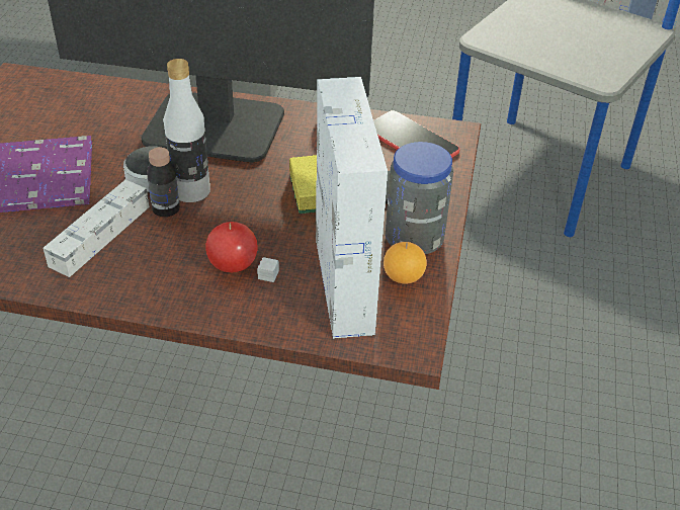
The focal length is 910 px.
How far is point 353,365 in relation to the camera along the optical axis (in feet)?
3.957

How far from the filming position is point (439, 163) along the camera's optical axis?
4.166 feet

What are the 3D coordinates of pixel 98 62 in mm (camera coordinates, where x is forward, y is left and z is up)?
(1528, 409, 327)

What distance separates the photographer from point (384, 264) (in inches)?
50.98

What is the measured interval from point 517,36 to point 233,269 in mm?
1398

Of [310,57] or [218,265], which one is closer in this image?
[218,265]

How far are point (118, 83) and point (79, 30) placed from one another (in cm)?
19.1

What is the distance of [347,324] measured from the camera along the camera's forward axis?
1.210 m

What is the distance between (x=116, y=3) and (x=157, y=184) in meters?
0.320

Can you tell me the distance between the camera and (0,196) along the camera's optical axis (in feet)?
4.621

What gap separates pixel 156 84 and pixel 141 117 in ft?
0.358

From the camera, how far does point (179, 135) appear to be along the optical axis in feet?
4.396

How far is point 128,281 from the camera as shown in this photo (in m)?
1.295

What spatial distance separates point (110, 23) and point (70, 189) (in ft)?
0.927

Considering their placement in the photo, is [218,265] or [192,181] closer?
[218,265]

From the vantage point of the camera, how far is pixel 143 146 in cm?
153.4

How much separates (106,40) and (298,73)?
1.071 feet

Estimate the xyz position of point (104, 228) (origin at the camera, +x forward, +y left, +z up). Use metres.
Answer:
(1.331, 0.347, 0.040)

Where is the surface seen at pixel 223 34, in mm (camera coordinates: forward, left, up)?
(1444, 186, 350)

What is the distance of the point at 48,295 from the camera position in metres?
1.270
